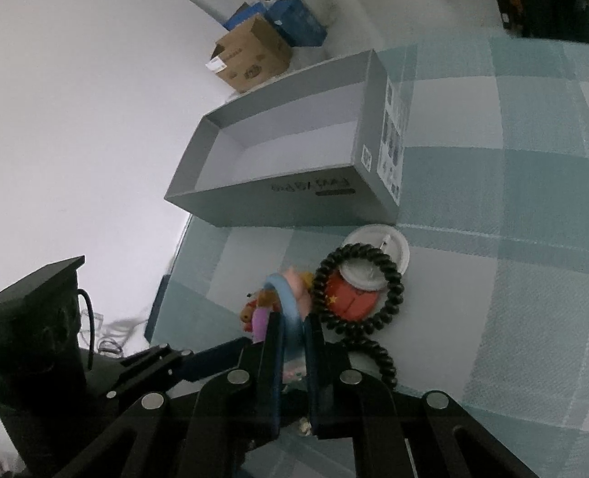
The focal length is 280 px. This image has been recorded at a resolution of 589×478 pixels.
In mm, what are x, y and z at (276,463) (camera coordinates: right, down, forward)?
(-12, 142, 136)

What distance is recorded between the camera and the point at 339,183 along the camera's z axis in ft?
0.424

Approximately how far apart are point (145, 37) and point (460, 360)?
122.4cm

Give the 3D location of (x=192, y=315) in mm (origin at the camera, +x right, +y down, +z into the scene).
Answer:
(-93, 70, 239)

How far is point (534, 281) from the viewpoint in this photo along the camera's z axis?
0.097 m

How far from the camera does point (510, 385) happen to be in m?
0.086

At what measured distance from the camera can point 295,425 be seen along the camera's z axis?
0.141 meters

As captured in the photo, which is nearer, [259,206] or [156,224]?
[259,206]

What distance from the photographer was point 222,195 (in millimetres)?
183

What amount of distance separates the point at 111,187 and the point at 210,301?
0.819m

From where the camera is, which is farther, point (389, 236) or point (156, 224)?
point (156, 224)

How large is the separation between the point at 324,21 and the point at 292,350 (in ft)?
4.983

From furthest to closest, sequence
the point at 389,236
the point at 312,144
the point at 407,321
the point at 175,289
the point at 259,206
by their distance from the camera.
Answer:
the point at 175,289 → the point at 312,144 → the point at 259,206 → the point at 389,236 → the point at 407,321

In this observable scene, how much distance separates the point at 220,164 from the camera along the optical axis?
266 mm

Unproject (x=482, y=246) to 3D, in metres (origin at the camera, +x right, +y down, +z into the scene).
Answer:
(0.096, 0.003, 0.120)

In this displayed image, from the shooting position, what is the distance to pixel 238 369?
0.076 m

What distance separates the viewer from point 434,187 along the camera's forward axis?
149 mm

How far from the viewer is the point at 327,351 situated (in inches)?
3.52

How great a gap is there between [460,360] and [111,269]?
3.318 ft

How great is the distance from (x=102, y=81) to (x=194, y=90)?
38.3cm

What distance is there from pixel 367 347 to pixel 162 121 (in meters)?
1.045

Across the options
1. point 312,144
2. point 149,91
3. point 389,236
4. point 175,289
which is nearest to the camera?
point 389,236

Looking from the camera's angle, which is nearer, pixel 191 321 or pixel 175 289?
pixel 191 321
